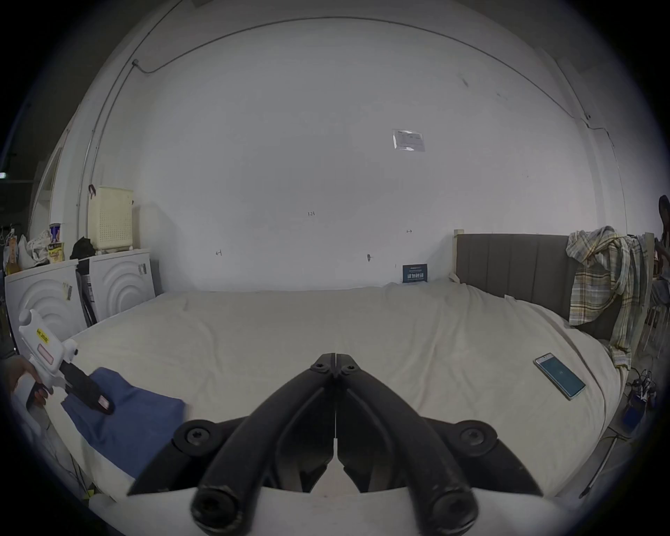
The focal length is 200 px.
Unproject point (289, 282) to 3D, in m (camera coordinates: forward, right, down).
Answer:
(1.220, -0.283, 0.086)

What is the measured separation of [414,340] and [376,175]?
101.4cm

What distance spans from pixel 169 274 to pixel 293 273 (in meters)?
1.04

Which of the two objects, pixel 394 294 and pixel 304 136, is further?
pixel 304 136

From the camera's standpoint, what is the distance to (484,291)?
2.726 feet

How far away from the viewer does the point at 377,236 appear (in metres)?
1.20

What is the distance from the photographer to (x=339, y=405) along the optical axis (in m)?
0.08

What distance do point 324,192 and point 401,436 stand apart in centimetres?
123.0

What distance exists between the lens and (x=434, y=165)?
113.4 cm

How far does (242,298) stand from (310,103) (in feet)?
4.39

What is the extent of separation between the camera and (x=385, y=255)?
47.74 inches

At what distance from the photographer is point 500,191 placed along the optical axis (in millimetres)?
1153

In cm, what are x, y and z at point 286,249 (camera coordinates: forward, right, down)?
(119.6, -29.8, -11.5)

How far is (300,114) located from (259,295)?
1201 mm

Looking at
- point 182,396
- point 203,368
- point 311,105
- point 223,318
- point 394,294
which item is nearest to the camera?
point 182,396

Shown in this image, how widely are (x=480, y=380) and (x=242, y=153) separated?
1.59 metres

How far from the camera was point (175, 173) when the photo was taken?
1094mm

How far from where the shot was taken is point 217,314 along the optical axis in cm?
73.2

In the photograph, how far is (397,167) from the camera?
44.81 inches

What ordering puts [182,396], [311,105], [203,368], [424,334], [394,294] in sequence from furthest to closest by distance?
[311,105]
[394,294]
[424,334]
[203,368]
[182,396]

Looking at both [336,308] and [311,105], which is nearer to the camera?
[336,308]

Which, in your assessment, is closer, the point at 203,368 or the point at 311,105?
the point at 203,368

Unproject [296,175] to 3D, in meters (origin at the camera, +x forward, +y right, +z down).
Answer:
(1.137, -0.236, -0.581)
